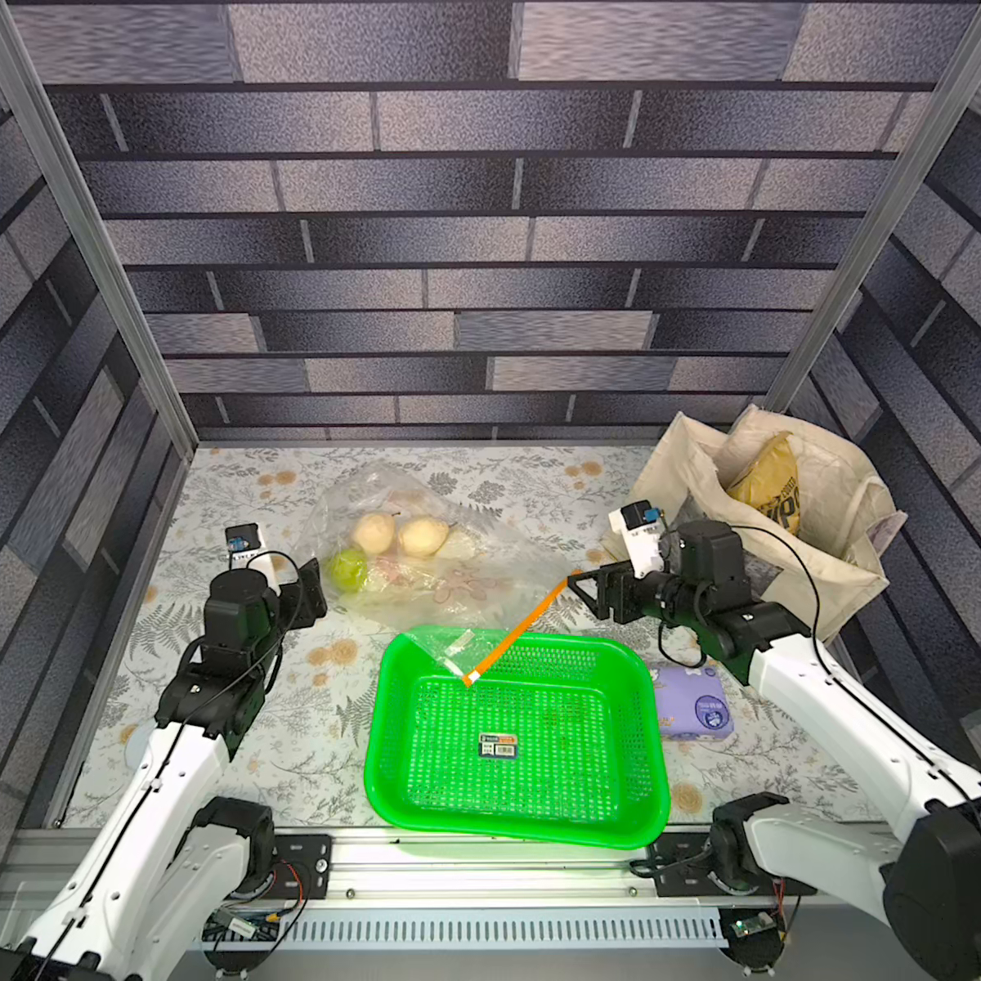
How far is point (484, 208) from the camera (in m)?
0.903
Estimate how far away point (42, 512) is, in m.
0.821
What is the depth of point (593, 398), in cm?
120.1
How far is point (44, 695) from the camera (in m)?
0.831
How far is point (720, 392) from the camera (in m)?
1.183
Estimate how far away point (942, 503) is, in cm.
79.7
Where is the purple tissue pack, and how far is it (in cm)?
(694, 701), 82.8 cm
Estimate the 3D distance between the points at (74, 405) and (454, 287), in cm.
62.7
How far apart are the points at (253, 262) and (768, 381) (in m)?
0.978
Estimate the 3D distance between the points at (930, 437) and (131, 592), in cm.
128.6
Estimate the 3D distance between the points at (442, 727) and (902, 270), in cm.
95.5
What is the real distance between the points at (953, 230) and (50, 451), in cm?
126.2
